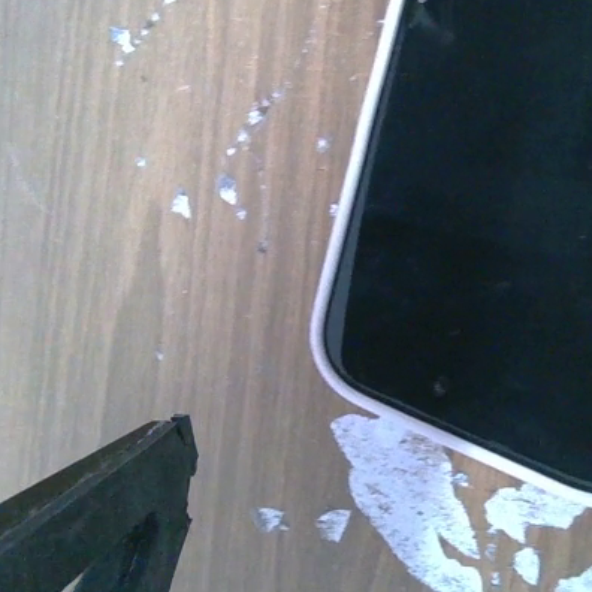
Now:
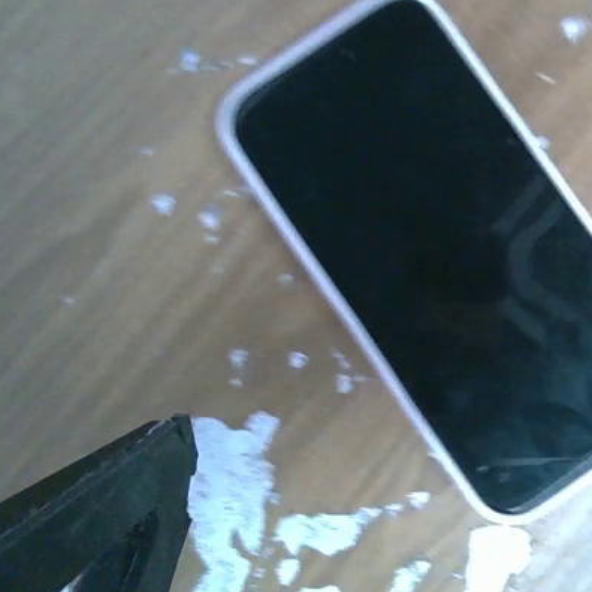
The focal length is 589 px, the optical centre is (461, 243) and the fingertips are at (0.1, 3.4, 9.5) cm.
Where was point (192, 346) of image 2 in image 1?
[286, 343]
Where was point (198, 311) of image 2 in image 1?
[269, 301]
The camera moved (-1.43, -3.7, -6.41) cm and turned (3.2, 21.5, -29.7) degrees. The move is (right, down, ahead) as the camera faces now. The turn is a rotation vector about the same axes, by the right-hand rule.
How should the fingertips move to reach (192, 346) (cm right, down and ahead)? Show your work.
Same point in image 1: (286, 343)
Lens distortion: small
With the camera's turn undone = (286, 343) rotated by (-3.2, -21.5, 29.7) degrees = (-38, 213)
Disparity in x = -38 - 192 = -230 px
Pixels from centre = -38 - 461 = -499 px
Depth = (focal length · move right - pixels from centre · move ahead) / disparity = (589 · (-1.43) - (-499) · (-6.41)) / (-230) = (-842.27 - 3198.59) / (-230) = -4040.86 / (-230) = 17.6 cm
Right of the camera = (x - centre x) · depth / focal length = (192 - 461) · 17.6 / 589 = -8.0 cm
Down from the camera = (y - centre y) · depth / focal length = (346 - 243) · 17.6 / 589 = 3.1 cm
Offset = (right, down, depth) - fingertips = (-8.0, 3.1, 17.6) - (0.1, 3.4, 9.5) = (-8.1, -0.3, 8.1) cm
Between the fingers? no
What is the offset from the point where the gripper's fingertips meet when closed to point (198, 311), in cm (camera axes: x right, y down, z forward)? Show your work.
Same point in image 1: (269, 301)
Lens distortion: small
With the camera's turn undone = (269, 301) rotated by (-3.2, -21.5, 29.7) degrees = (-30, 157)
Disparity in x = -30 - 198 = -228 px
Pixels from centre = -30 - 461 = -491 px
Depth = (focal length · move right - pixels from centre · move ahead) / disparity = (589 · (-1.43) - (-491) · (-6.41)) / (-228) = (-842.27 - 3147.31) / (-228) = -3989.58 / (-228) = 17.5 cm
Right of the camera = (x - centre x) · depth / focal length = (198 - 461) · 17.5 / 589 = -7.8 cm
Down from the camera = (y - centre y) · depth / focal length = (311 - 243) · 17.5 / 589 = 2.0 cm
Offset = (right, down, depth) - fingertips = (-7.8, 2.0, 17.5) - (0.1, 3.4, 9.5) = (-7.9, -1.4, 8.0) cm
Between the fingers? no
